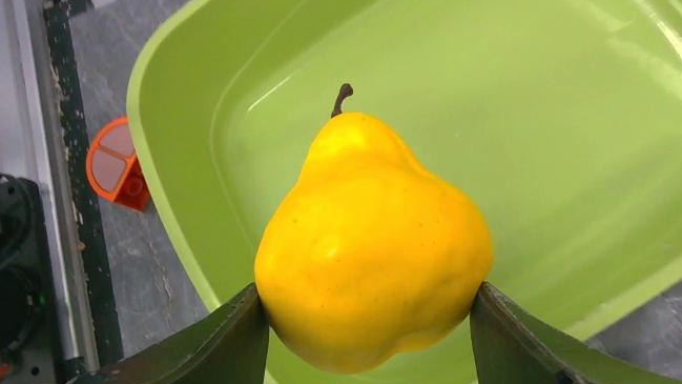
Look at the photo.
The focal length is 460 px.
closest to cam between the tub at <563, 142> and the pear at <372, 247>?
pear
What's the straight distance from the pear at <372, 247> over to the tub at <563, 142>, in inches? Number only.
9.2
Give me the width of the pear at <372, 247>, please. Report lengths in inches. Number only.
2.5
